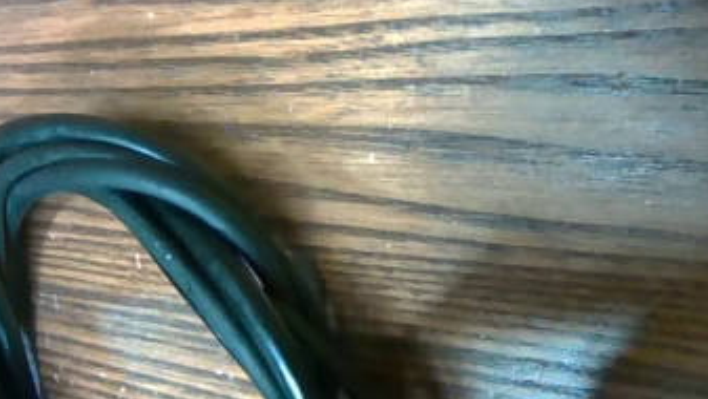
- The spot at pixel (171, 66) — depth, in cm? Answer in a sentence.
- The estimated depth of the spot at pixel (171, 66) from the camera is 12.2 cm.
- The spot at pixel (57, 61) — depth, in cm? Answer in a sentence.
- The estimated depth of the spot at pixel (57, 61) from the camera is 13.6 cm.
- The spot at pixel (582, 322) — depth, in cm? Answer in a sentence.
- The estimated depth of the spot at pixel (582, 322) from the camera is 9.5 cm.
